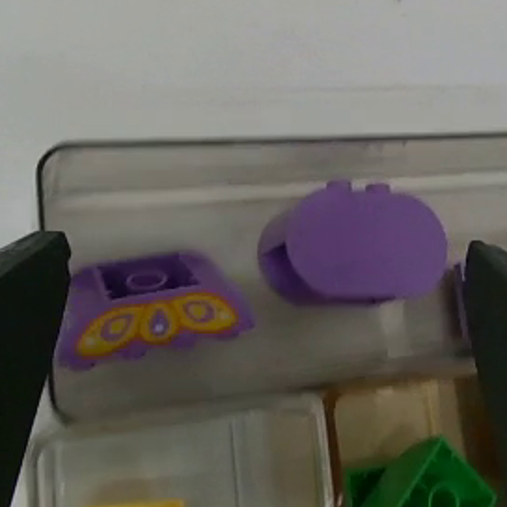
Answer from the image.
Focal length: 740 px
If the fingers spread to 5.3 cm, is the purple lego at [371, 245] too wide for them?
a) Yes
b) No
b)

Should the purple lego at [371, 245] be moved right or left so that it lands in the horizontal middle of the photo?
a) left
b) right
a)

